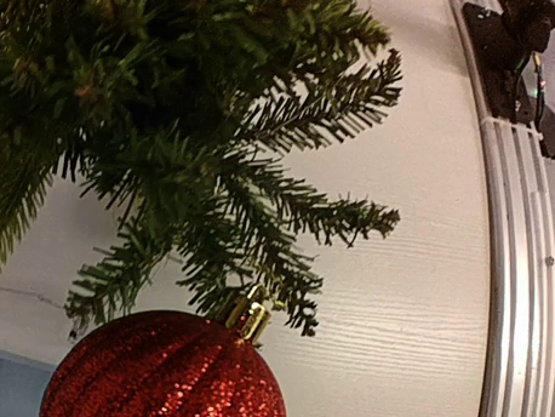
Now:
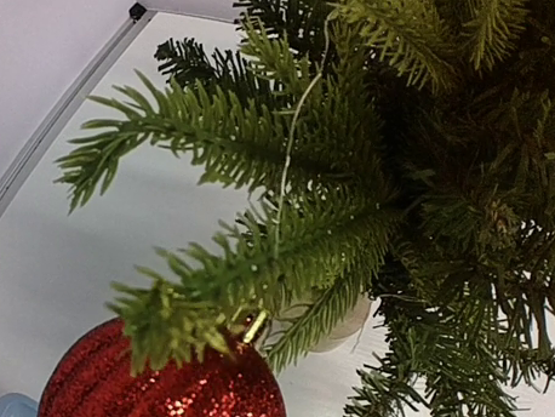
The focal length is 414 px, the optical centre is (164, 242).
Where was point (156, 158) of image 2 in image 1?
hidden
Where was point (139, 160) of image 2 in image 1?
hidden
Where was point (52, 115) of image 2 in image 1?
out of view
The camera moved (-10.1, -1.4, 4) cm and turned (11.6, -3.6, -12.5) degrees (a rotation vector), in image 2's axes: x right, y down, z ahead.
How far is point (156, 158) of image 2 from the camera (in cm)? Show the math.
Same point in image 1: hidden, so can't triangulate
Depth ≈ 46.7 cm
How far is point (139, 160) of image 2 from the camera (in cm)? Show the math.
Same point in image 1: hidden, so can't triangulate
Depth ≈ 46.8 cm
